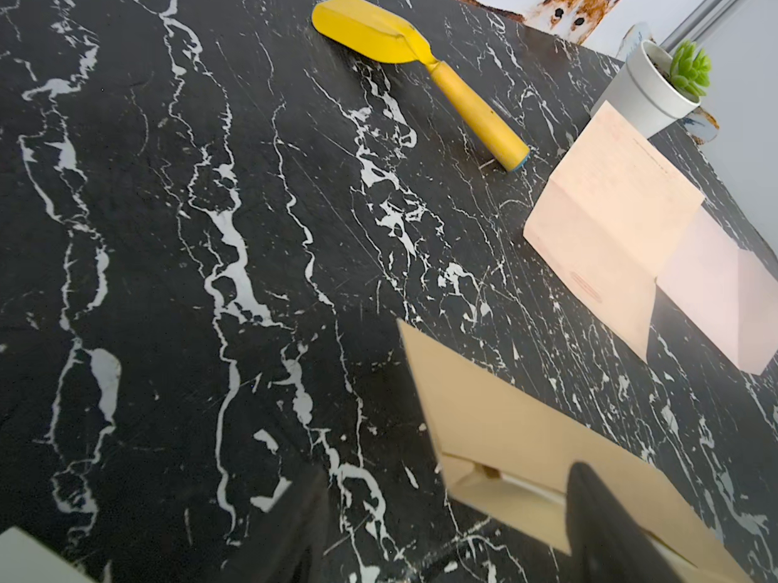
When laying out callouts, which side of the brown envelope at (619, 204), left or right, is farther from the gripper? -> right
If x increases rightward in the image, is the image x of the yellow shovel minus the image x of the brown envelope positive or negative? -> negative
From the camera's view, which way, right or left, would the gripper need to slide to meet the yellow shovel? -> left
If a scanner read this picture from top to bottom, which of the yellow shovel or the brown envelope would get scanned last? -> the brown envelope
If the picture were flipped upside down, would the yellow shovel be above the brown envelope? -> no
